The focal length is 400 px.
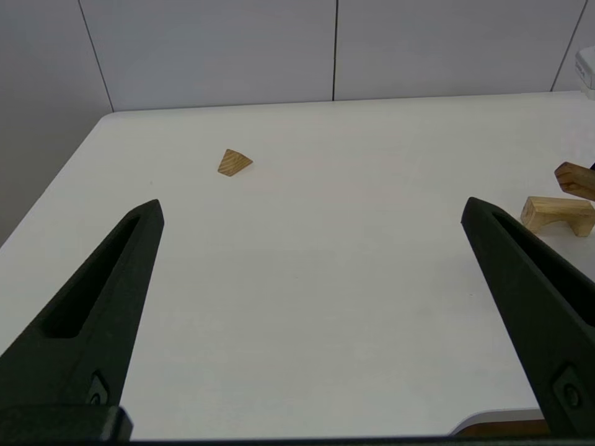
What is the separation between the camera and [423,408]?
0.937 feet

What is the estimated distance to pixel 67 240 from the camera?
1.421ft

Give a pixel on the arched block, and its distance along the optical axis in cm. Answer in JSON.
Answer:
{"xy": [559, 213], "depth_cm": 41.0}

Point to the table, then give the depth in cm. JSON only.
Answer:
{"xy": [320, 297], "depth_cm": 36.7}

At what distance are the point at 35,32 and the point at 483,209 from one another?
760mm

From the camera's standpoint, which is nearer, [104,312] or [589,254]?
[104,312]

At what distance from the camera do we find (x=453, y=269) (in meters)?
0.393

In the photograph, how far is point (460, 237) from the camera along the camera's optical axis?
0.429 metres

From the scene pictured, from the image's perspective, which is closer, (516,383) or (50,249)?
(516,383)

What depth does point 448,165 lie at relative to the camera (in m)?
0.542

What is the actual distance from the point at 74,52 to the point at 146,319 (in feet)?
1.734

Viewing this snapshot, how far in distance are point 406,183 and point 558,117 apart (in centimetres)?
34.0

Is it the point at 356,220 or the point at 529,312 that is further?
the point at 356,220

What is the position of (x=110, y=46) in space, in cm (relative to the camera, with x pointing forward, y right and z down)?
(64.5, -30.6, -28.8)

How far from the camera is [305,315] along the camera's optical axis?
351 millimetres

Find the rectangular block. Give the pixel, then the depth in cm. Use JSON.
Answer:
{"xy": [582, 181], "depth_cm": 36.3}

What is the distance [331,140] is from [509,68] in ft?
1.191

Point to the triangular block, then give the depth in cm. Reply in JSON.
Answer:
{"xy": [233, 161], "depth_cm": 54.4}

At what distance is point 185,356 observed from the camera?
32.1cm

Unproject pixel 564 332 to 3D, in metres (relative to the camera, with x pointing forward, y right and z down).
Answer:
(0.079, 0.053, 0.022)

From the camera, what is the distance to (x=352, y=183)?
513 millimetres
